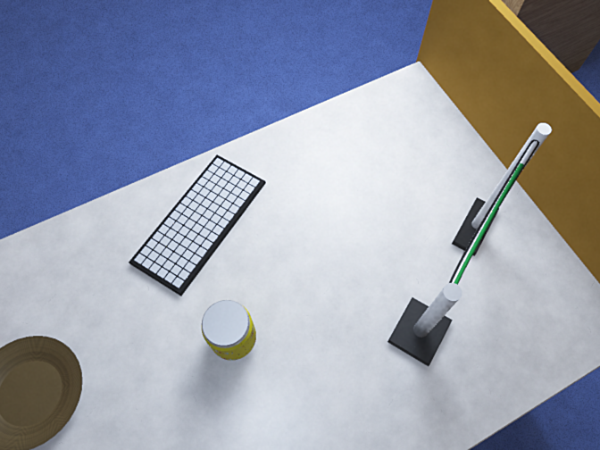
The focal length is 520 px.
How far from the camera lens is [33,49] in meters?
2.234

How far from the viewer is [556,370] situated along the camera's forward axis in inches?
37.49

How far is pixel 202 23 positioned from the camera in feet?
7.527

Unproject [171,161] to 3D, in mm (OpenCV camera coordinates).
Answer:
(-491, -245, 1989)

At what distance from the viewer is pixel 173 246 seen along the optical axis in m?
1.048

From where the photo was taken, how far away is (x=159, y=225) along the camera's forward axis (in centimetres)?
107.2

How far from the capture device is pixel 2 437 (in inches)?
35.49

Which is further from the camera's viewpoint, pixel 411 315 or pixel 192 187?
pixel 192 187

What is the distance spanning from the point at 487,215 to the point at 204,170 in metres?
0.596

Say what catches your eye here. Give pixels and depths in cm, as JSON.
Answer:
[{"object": "plate", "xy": [24, 394], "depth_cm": 94.1}, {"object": "jar", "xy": [229, 329], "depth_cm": 87.9}, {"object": "keyboard", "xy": [197, 224], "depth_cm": 106.9}]

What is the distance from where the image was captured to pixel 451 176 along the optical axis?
113.3cm

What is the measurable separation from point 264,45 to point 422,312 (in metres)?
1.618

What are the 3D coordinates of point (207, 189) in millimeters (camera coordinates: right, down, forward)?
(-198, -75, 1107)

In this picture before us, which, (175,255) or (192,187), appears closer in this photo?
(175,255)

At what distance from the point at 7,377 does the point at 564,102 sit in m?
1.120

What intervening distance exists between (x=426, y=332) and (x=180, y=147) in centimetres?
137.8

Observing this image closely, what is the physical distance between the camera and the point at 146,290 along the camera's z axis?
102.7cm
